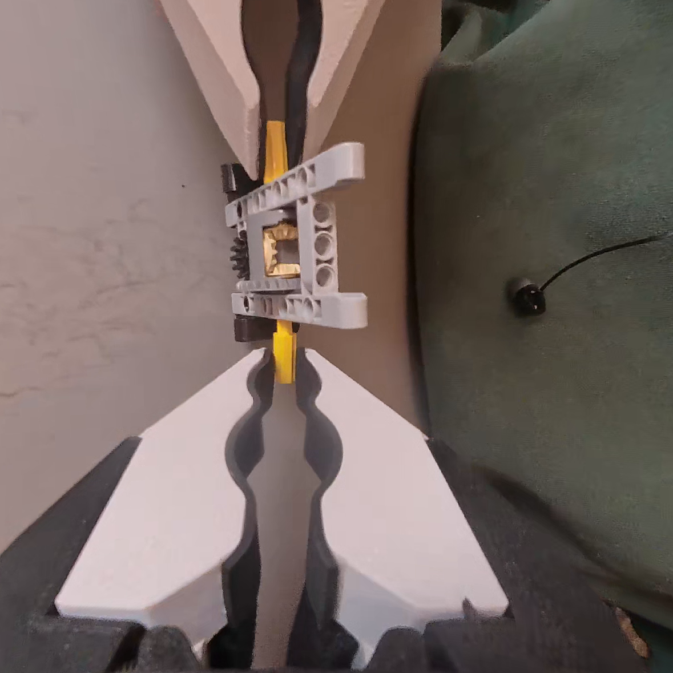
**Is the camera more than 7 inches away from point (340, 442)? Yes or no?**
no

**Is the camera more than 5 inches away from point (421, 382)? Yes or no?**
yes

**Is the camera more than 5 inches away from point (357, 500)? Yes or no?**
no

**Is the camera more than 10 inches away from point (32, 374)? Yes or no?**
no

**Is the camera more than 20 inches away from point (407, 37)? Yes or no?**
no

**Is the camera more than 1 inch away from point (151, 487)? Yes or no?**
yes

